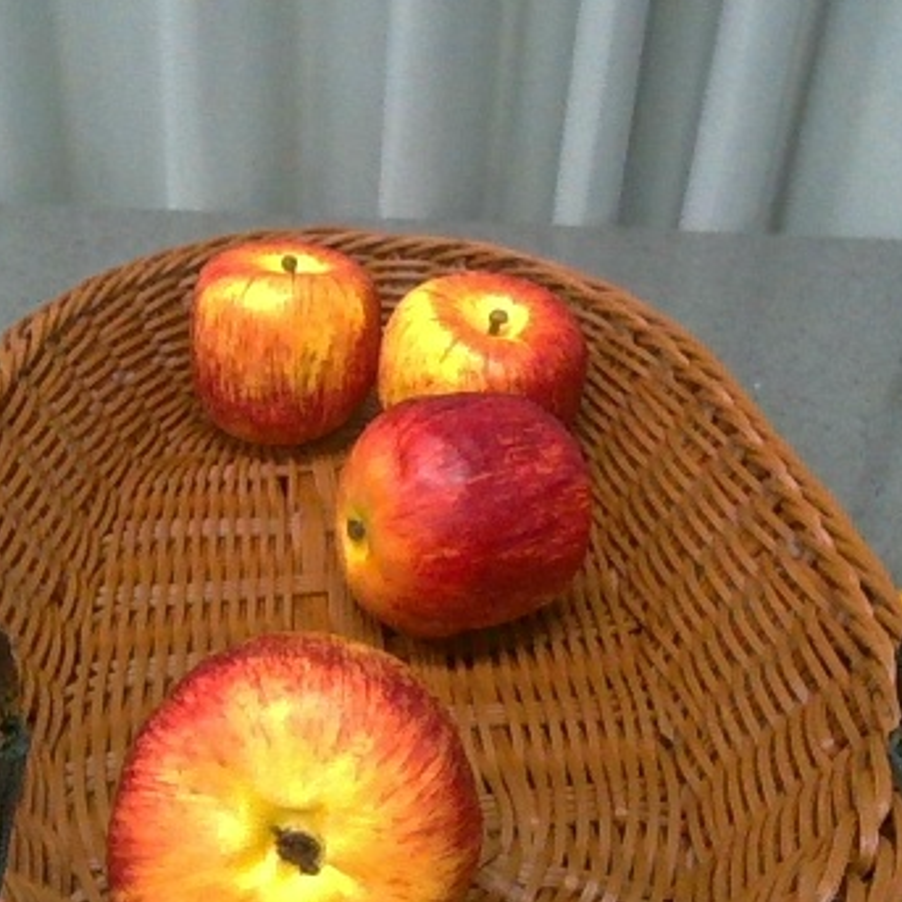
does the gripper need to shift left to line up with the wicker basket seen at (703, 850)
(Y/N)
=> N
Give the along-axis distance from the fingertip plane to the wicker basket. (in mm)
=> 79mm
How much should the hand move up or down, in its own frame, to line up with the wicker basket? (in mm)
=> down 135mm
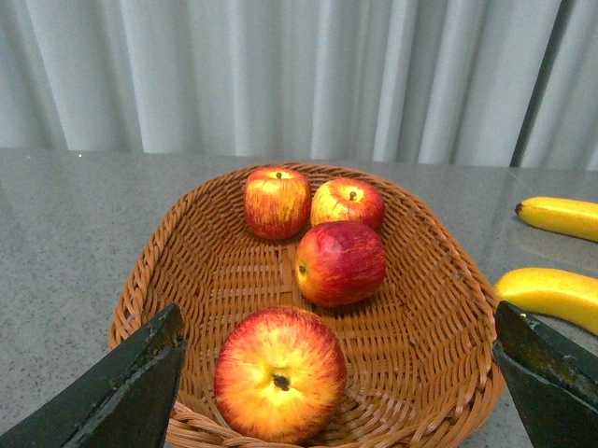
does the gripper need to shift left to line up with the wicker basket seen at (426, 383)
(Y/N)
=> N
Give the along-axis distance from the fingertip plane to the wicker basket. (in mm)
=> 79mm
How much should the hand move up or down, in its own frame, to line up with the wicker basket? (in mm)
=> down 135mm
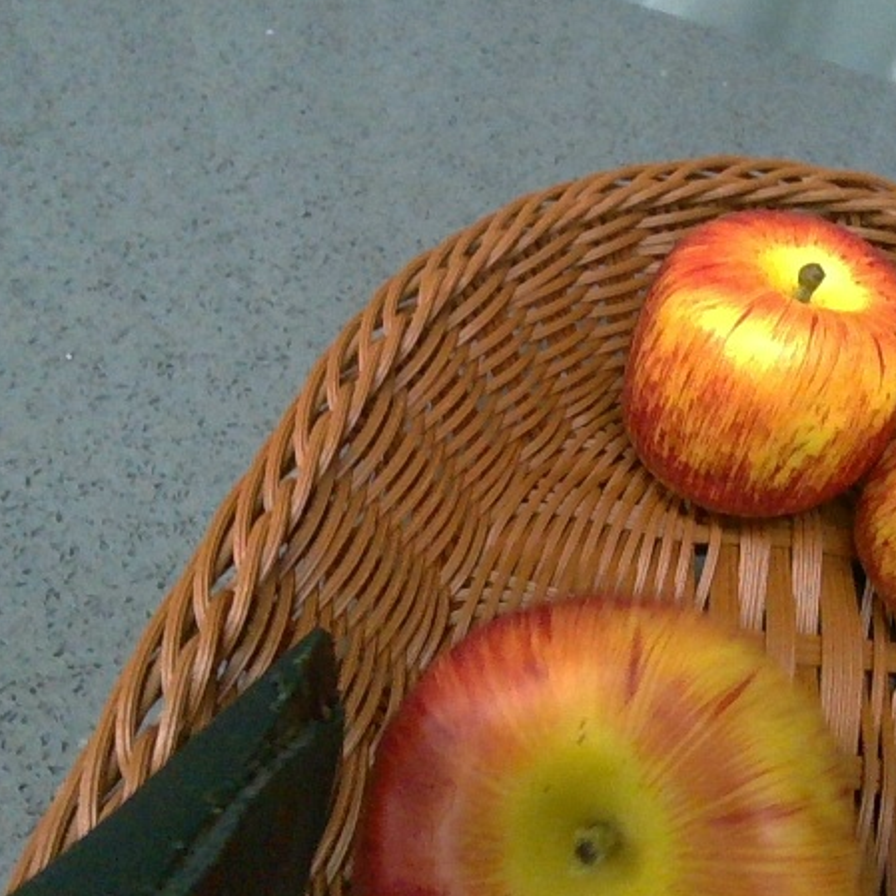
does the gripper need to shift left to line up with the wicker basket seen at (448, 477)
(Y/N)
=> Y
Give the along-axis distance from the fingertip plane to the wicker basket. (in mm)
=> 96mm
